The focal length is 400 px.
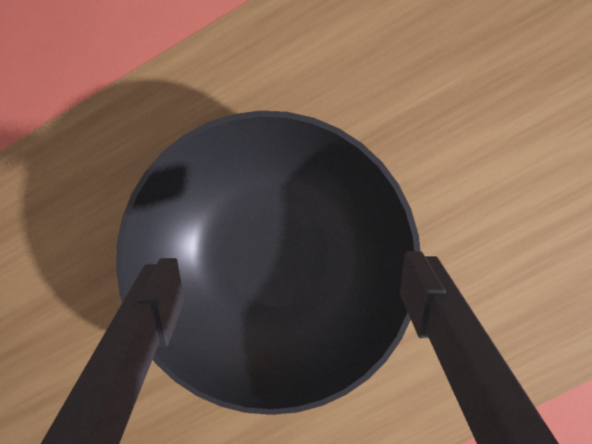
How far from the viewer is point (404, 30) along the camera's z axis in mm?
234

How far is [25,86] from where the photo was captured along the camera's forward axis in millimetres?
247

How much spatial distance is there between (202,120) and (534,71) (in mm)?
199

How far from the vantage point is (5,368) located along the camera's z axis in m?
0.258

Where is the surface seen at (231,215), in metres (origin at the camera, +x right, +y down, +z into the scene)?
(-0.039, -0.004, 0.241)

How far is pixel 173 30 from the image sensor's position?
0.788 feet

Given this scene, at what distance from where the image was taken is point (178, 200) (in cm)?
22.1

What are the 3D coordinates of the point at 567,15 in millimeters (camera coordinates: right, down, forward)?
(157, -119, 229)

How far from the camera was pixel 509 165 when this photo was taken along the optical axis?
236 mm

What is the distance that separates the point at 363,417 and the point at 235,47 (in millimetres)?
241

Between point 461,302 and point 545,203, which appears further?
point 545,203

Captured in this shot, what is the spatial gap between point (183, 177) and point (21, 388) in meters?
0.183

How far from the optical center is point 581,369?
9.50 inches

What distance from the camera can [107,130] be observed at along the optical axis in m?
0.245

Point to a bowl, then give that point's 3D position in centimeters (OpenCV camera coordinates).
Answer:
(273,259), at (-1.4, 2.3, 24.2)

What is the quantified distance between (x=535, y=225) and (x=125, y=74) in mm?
265

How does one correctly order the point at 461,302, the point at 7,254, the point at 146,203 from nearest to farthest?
the point at 461,302 < the point at 146,203 < the point at 7,254
